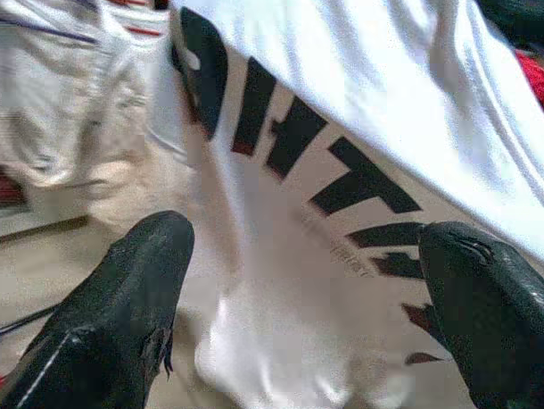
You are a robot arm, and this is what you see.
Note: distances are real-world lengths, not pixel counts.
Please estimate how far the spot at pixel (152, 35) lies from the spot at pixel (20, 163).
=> around 32.1 centimetres
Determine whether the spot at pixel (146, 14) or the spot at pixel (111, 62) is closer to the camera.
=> the spot at pixel (111, 62)
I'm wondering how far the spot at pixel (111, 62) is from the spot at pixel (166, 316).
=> around 58.8 centimetres
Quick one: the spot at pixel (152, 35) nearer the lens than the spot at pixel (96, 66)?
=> no
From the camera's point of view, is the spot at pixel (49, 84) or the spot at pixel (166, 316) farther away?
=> the spot at pixel (49, 84)
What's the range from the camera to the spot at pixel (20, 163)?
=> around 60.8 centimetres
